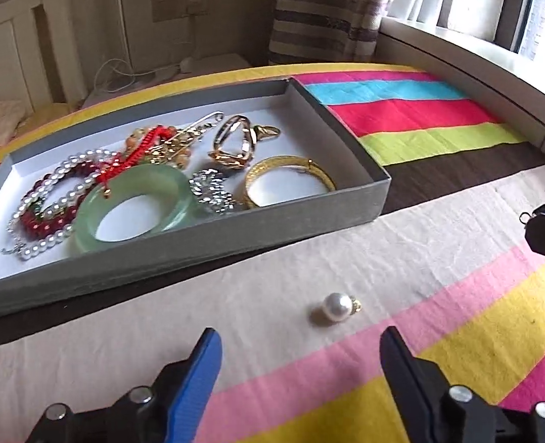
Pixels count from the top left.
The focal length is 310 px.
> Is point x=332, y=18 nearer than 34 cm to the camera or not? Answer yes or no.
no
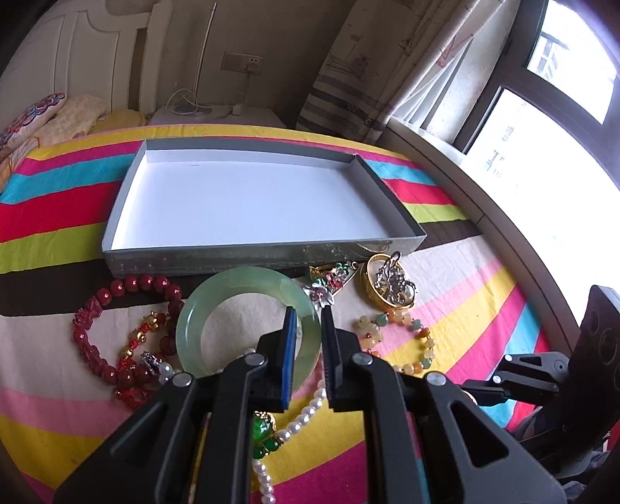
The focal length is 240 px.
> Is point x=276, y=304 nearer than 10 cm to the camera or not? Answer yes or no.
no
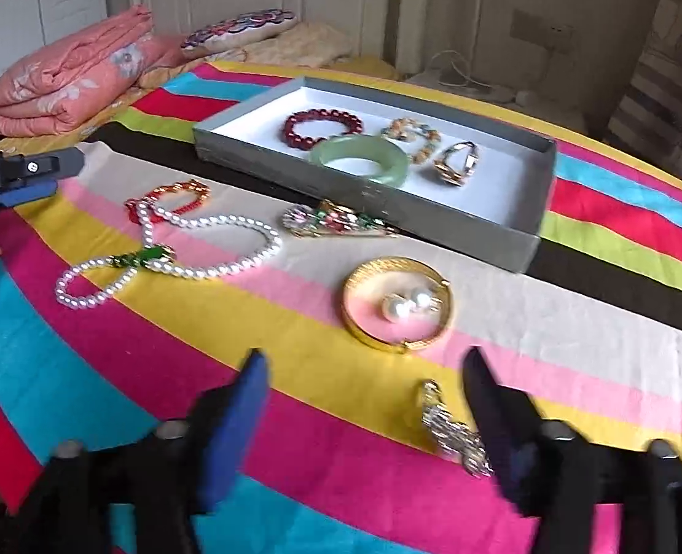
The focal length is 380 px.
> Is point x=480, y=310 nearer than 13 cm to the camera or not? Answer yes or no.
no
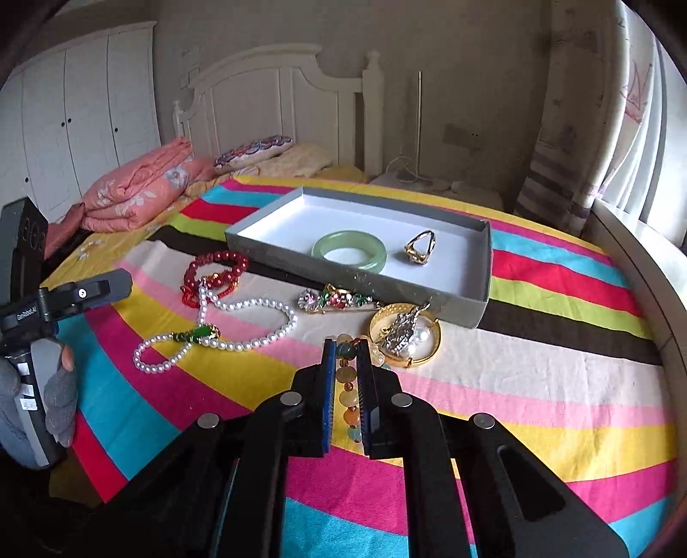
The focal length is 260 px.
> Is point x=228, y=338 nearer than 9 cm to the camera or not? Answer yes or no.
no
